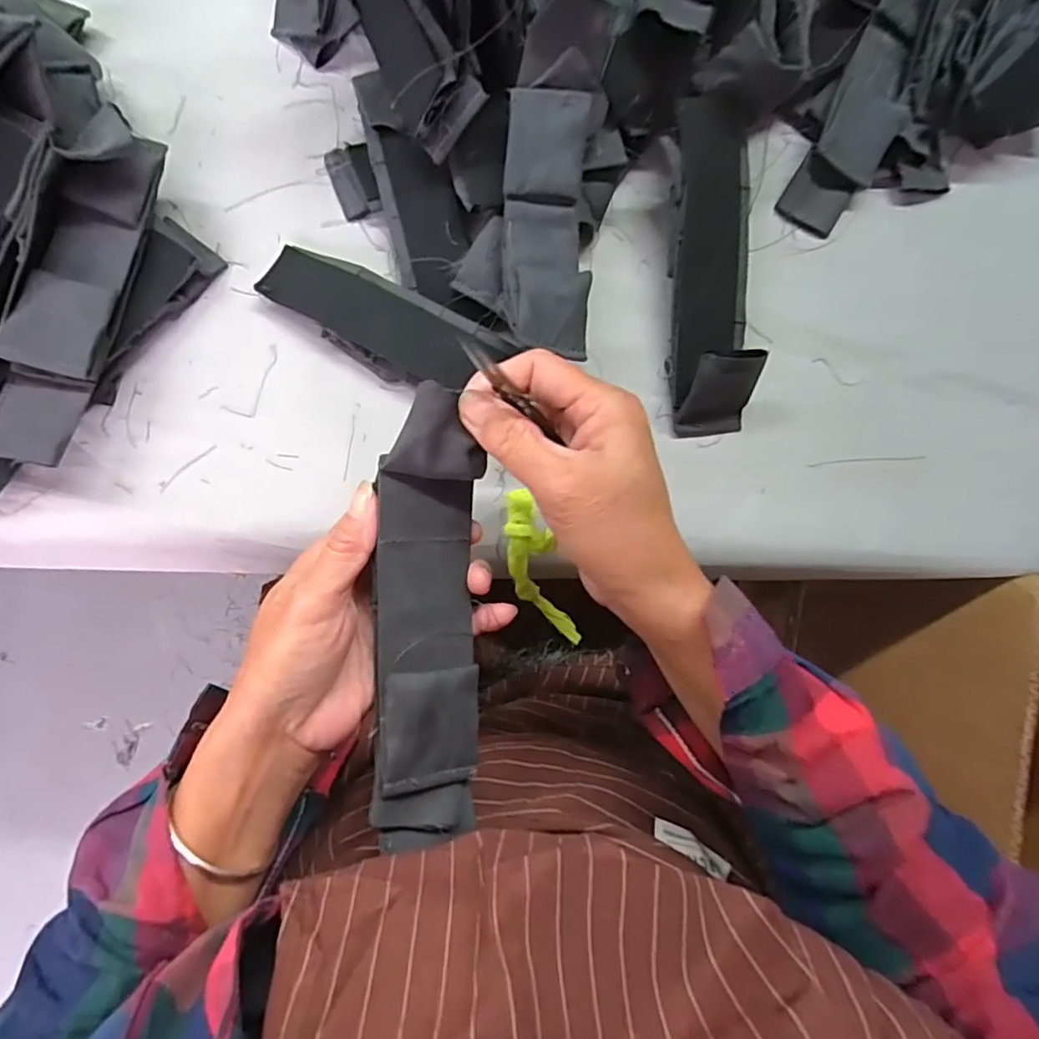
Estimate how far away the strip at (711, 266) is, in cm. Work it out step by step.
Opposite edges: (718, 97), (718, 435)
True size ≈ 20.9 cm
Size in the image = 435 - 97 = 338 px
Focal length ≈ 580 px
Depth = focal length · true size / size in the image = 580 · 20.9 / 338 = 35.9 cm
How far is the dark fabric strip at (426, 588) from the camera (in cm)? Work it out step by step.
Opposite edges: (432, 382), (420, 847)
True size ≈ 21.1 cm
Size in the image = √((432 - 420)² + (847 - 382)²) = 465 px
Depth = focal length · true size / size in the image = 580 · 21.1 / 465 = 26.3 cm
